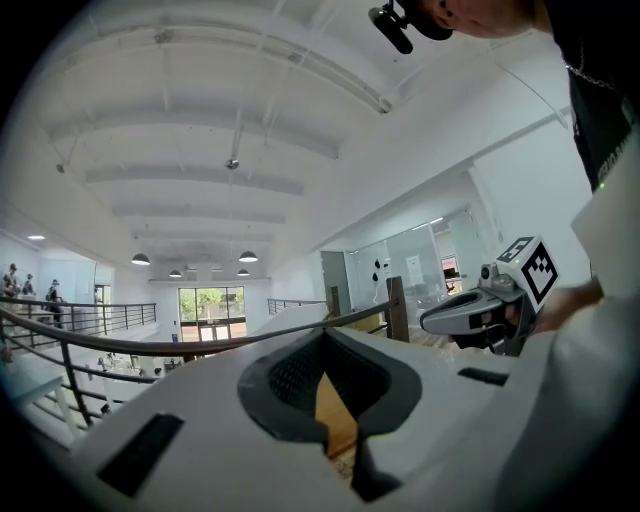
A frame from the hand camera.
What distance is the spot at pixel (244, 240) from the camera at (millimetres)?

5666 mm

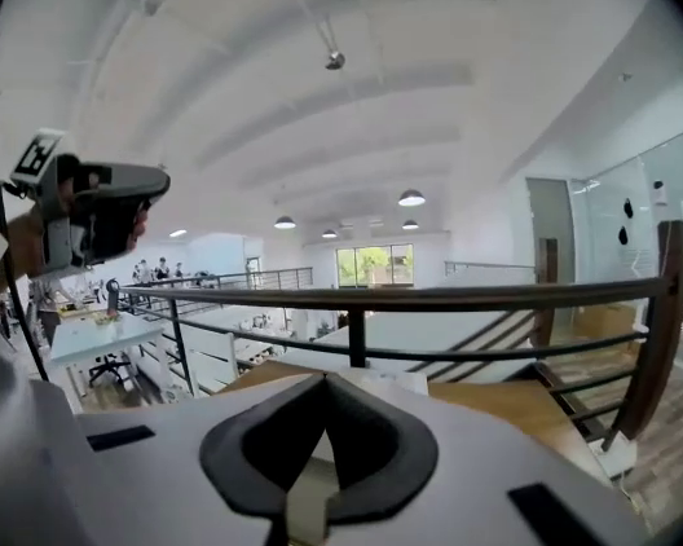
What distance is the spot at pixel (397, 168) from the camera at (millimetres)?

5017 mm

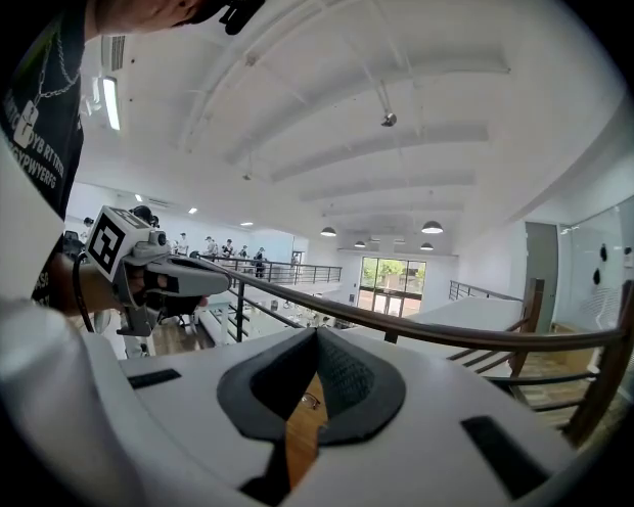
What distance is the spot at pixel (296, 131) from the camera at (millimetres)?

2737 mm

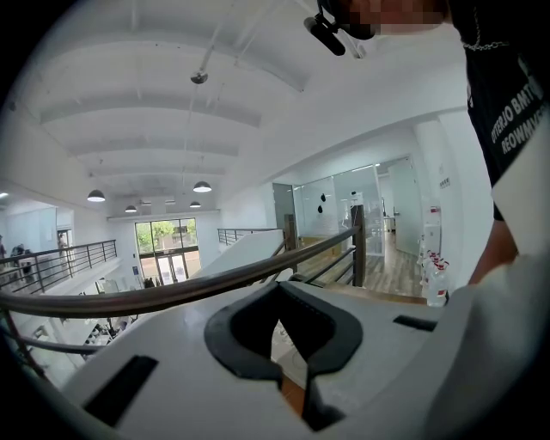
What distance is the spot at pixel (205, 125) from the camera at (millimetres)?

2754 mm

